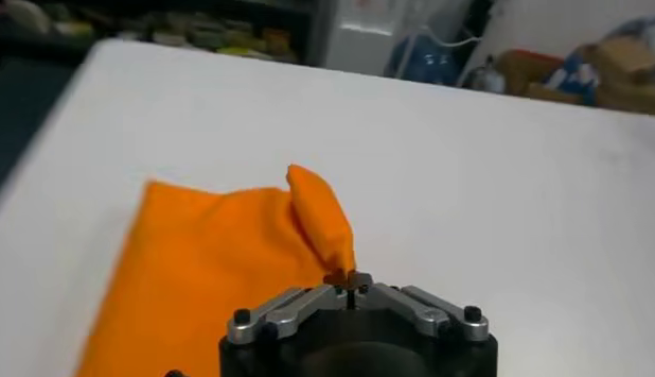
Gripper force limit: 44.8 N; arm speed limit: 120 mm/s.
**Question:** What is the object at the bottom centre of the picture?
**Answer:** It is a black gripper with grey metal fingers.

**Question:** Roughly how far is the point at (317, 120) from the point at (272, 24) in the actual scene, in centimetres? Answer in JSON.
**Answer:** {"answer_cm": 149.9}

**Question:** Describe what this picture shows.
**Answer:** A gripper is pinching part of an orange cloth on a white table, with blurry clutter in the background.

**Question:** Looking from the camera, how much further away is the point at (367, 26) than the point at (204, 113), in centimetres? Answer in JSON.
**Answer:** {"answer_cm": 107.6}

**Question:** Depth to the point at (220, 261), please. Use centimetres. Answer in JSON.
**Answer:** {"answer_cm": 30.4}

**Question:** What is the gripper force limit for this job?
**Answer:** The gripper force limit is 44.8 N.

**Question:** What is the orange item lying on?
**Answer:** It is lying on a white tabletop.

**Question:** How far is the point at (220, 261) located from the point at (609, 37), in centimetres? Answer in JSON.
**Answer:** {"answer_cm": 266.4}

